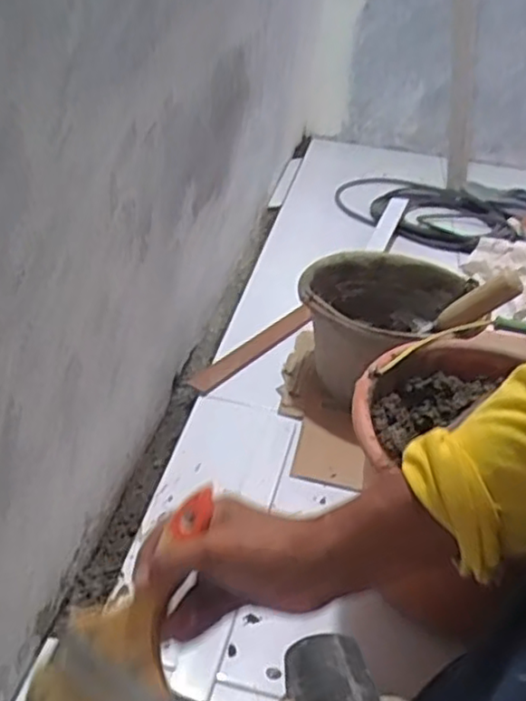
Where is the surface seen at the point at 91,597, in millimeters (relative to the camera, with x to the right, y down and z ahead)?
(-166, 240, 635)

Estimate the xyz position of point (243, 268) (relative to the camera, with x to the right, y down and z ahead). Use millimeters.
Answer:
(-41, -167, 1349)

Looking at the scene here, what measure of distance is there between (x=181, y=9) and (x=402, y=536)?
0.554 metres

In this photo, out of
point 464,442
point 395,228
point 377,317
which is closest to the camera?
point 464,442

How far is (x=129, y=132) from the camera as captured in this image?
58.3cm

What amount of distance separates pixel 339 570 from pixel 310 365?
22.96 inches

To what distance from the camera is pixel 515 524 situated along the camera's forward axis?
1.388 feet

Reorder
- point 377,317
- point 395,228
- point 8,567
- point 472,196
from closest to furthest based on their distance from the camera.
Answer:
point 8,567, point 377,317, point 395,228, point 472,196

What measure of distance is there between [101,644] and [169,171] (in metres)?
0.493

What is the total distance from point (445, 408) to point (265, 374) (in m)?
0.355

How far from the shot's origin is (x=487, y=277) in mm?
1328

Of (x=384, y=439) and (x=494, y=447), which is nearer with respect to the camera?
(x=494, y=447)

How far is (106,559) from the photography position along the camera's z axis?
2.384 ft

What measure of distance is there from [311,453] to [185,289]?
0.933 feet

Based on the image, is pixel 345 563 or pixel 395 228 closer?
pixel 345 563

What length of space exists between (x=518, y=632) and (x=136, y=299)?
0.451m

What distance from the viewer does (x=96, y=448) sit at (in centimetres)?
63.7

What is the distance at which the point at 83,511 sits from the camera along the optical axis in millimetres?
636

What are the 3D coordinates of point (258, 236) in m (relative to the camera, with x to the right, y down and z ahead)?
(-0.011, -0.257, 1.501)

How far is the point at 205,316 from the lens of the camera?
3.661 feet

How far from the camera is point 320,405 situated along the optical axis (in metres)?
0.946

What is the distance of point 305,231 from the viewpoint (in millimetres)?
1612

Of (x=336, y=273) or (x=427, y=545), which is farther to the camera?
(x=336, y=273)
